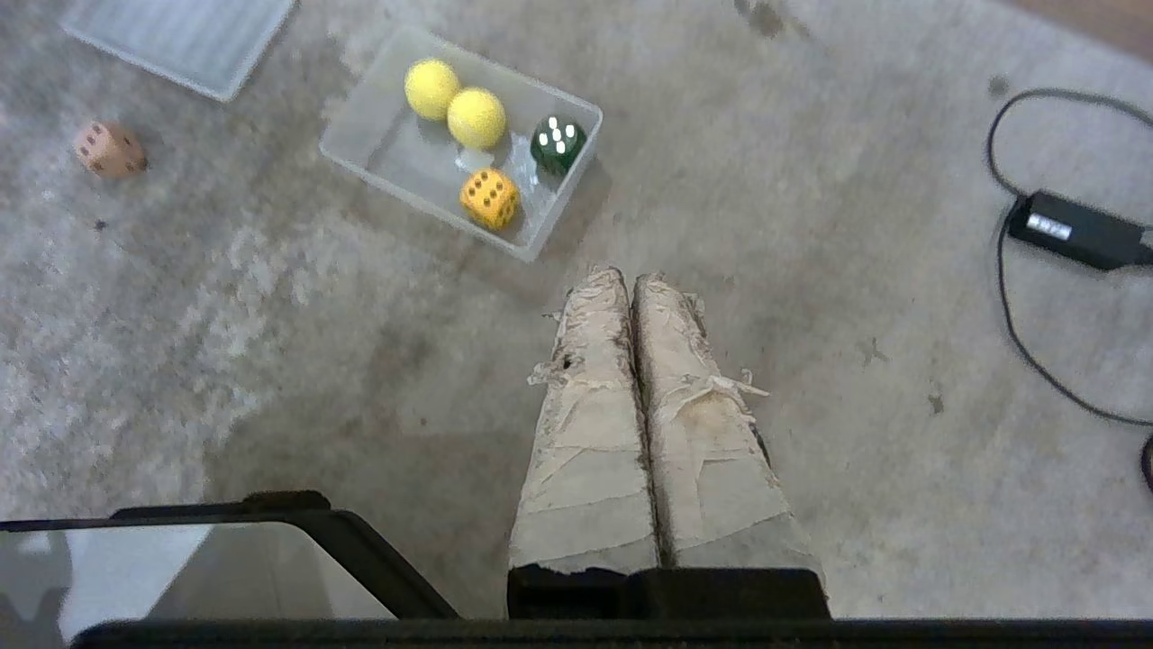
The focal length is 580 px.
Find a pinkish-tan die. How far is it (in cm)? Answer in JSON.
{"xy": [109, 150], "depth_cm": 68.5}
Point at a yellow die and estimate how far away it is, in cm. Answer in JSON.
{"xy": [491, 198], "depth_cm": 63.5}
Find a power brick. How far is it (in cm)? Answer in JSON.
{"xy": [1072, 229], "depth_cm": 62.0}
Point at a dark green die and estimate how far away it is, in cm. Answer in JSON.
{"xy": [558, 142], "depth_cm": 64.0}
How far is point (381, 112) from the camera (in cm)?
71.9
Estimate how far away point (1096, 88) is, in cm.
68.3
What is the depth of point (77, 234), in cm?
71.8
